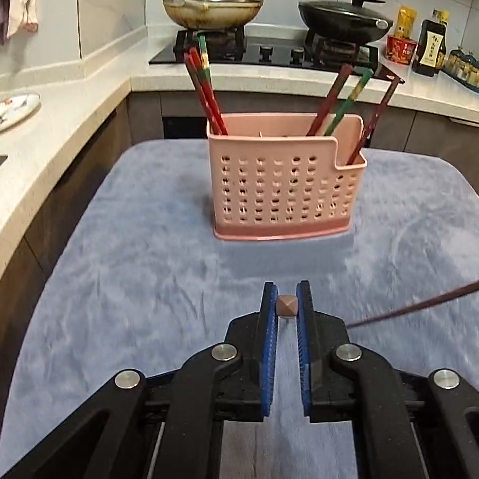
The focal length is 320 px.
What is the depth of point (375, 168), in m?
0.569
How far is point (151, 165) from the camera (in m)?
0.512
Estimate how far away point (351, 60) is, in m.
0.944
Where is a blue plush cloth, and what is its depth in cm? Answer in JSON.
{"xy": [121, 286], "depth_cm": 32.2}
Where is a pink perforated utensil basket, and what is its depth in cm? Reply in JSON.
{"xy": [283, 183], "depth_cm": 35.5}
